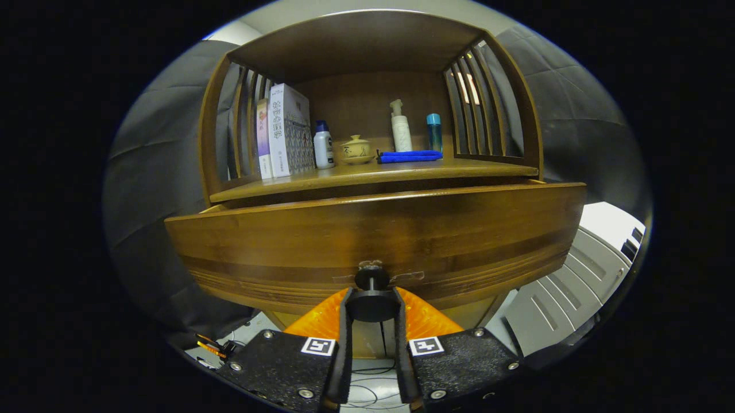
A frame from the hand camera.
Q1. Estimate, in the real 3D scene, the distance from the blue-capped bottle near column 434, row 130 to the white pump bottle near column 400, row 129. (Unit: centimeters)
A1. ~8.7 centimeters

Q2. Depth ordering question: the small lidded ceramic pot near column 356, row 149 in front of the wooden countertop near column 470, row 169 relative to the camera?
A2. No.

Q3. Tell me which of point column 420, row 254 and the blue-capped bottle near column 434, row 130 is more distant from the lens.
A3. My answer is the blue-capped bottle near column 434, row 130.

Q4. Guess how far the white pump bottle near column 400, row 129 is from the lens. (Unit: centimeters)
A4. 42.6 centimeters.

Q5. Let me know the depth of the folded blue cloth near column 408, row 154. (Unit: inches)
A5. About 14.9 inches from the camera.

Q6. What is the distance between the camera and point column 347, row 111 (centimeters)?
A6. About 48.3 centimeters.

